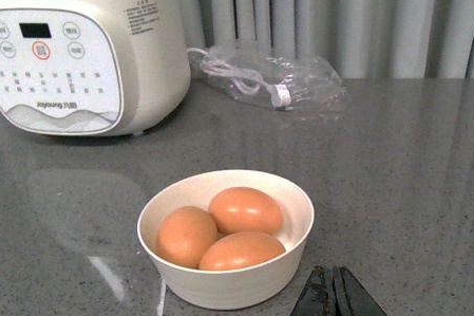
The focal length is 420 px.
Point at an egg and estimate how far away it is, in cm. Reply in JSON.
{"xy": [244, 249], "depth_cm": 25.7}
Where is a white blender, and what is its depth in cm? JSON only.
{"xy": [79, 33], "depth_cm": 40.8}
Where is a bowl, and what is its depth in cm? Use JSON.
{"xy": [239, 289], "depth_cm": 25.1}
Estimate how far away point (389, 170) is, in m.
0.431
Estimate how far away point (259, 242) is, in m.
0.264
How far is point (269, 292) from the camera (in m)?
0.270
